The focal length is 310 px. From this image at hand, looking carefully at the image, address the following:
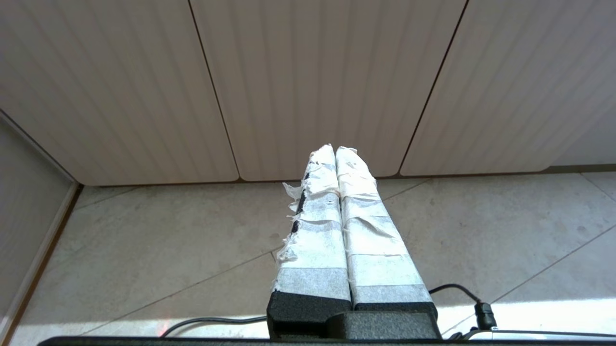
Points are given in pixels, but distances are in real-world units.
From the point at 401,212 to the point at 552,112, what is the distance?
1.357ft

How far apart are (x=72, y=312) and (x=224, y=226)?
378mm

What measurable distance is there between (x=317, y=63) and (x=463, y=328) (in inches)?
25.26

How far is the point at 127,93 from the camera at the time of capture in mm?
586

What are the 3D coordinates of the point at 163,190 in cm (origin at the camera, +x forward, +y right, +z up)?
(88.4, -41.7, -2.9)

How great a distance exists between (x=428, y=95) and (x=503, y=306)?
50.9cm

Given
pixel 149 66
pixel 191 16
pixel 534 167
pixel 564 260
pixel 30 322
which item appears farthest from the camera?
pixel 534 167

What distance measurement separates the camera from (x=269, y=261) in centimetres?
77.0

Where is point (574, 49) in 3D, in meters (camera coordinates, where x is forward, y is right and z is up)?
(0.562, 0.480, 0.237)

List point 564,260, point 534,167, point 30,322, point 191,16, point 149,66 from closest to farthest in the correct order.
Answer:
point 191,16 < point 149,66 < point 30,322 < point 564,260 < point 534,167

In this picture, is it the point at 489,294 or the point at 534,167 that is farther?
the point at 534,167

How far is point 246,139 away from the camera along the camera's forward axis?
0.710 meters

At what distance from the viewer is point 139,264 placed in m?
0.758

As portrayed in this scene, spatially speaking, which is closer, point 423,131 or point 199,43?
point 199,43

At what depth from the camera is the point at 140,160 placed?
75.1 cm

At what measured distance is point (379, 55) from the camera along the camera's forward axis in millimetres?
549

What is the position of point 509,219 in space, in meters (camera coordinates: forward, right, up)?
(0.845, 0.543, -0.109)

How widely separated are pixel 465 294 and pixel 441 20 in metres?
0.593

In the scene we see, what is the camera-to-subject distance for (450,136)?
744 millimetres

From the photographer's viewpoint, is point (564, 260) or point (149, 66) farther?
point (564, 260)

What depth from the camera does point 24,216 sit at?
0.712 meters

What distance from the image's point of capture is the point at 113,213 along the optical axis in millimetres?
838

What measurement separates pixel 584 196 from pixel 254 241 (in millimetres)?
942
